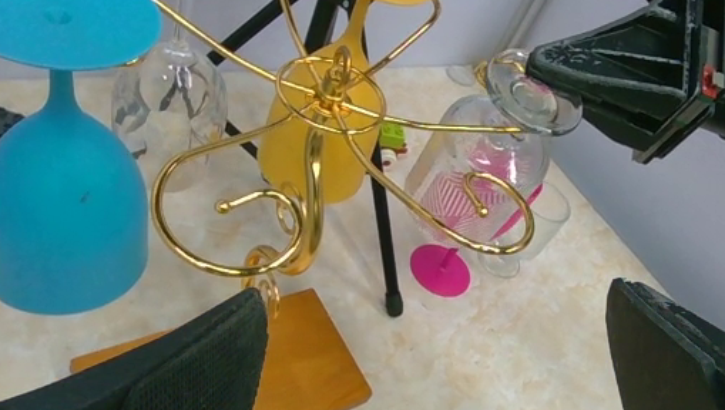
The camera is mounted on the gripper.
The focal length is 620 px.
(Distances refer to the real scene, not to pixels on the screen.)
Could you work out the distance between point x=563, y=147 and point x=77, y=153?
Answer: 85.5 centimetres
Could you work out the distance between point x=49, y=258 and point x=352, y=369?
Answer: 31.1 centimetres
Could you work out the distance between point x=204, y=111 and point x=603, y=377?
Answer: 52.9 centimetres
Nearer to camera: point x=204, y=111, or point x=107, y=383?
Answer: point x=107, y=383
